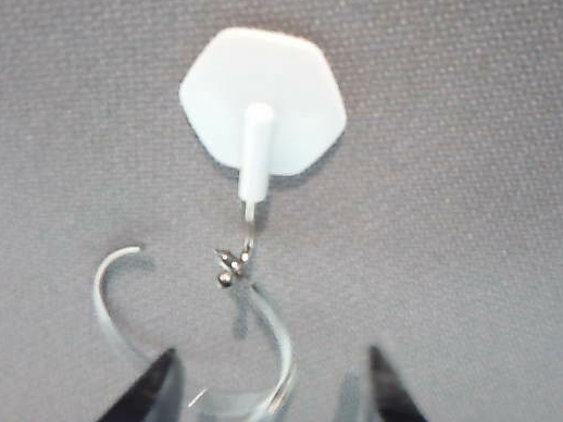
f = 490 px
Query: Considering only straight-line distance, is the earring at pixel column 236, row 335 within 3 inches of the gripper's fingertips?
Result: yes
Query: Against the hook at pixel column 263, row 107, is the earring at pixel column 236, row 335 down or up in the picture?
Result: down
